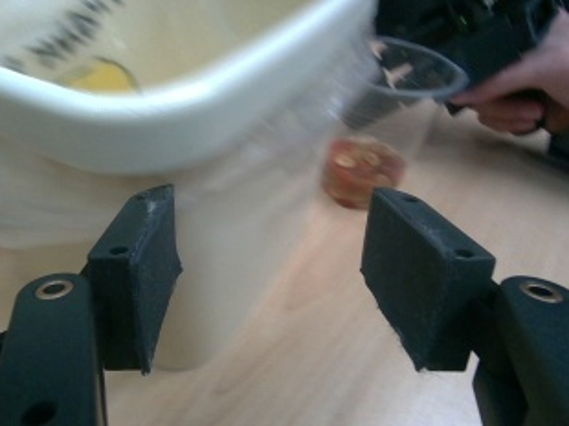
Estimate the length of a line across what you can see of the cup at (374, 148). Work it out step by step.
True size ≈ 11.9 cm
Opposite edges: (346, 206), (425, 49)
Size in the image = √((425 - 346)² + (206 - 49)²) = 176 px
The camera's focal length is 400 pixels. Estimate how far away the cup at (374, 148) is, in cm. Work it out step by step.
Distance = focal length · true size / size in the image = 400 · 11.9 / 176 = 27.0 cm
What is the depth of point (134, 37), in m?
0.239
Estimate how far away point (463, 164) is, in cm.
30.8
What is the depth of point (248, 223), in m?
0.153
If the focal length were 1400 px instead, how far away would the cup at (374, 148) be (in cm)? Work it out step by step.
Distance = focal length · true size / size in the image = 1400 · 11.9 / 176 = 94.7 cm
